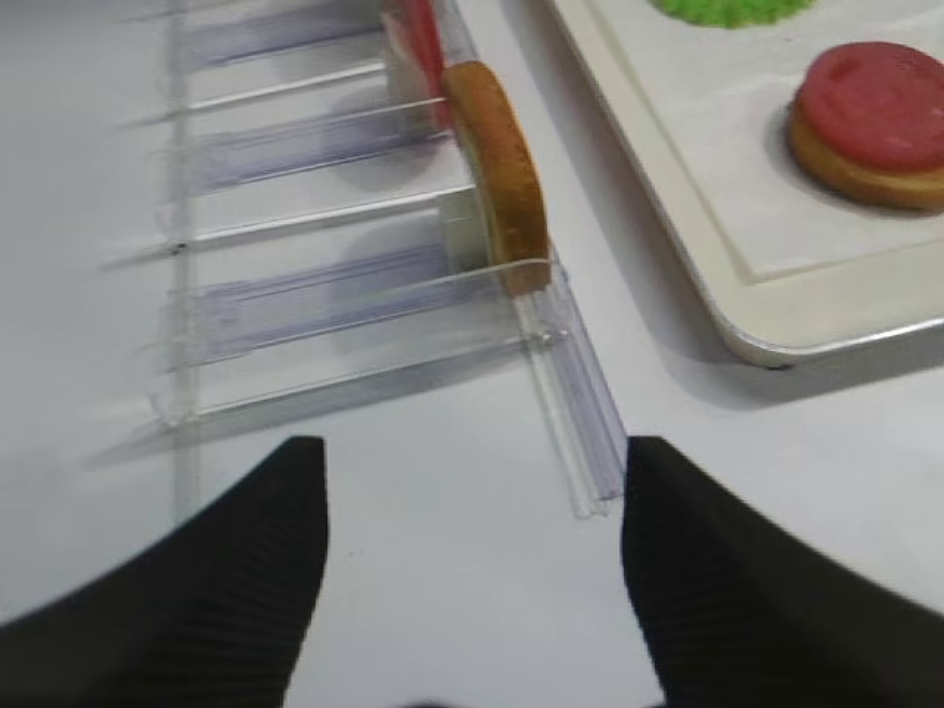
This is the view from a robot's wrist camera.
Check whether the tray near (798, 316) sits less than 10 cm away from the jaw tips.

No.

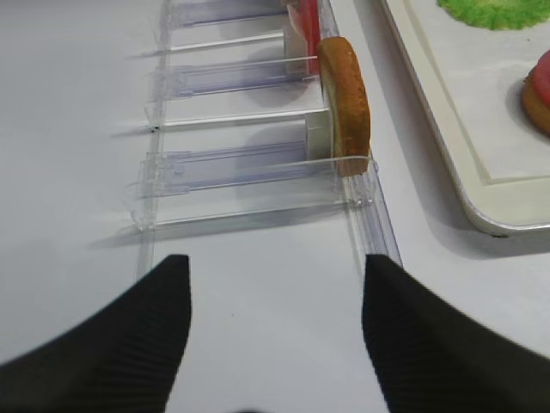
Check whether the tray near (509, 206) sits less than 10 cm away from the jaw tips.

No.

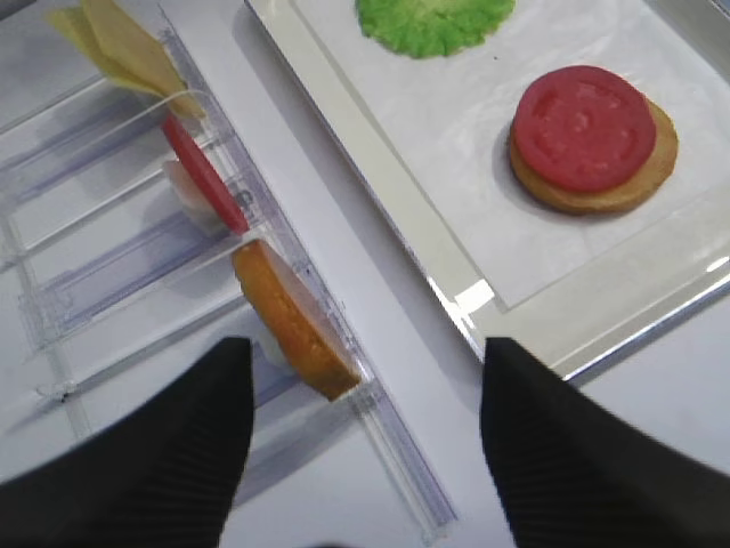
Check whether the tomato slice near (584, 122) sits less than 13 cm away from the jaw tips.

No.

